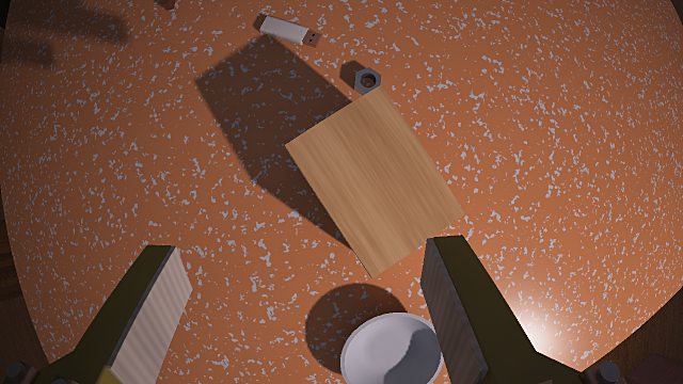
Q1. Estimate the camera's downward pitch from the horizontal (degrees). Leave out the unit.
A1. 88

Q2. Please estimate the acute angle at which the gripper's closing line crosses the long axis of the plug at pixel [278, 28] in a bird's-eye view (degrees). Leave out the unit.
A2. 25

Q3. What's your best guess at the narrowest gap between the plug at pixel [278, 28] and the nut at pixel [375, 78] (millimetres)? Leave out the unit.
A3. 40

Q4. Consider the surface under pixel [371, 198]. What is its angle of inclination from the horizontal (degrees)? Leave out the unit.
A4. 0

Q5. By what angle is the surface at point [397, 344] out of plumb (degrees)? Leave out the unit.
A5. 90

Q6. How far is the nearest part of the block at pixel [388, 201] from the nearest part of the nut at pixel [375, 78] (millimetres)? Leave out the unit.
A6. 14

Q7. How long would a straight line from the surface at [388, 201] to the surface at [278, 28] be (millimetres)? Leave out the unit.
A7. 168

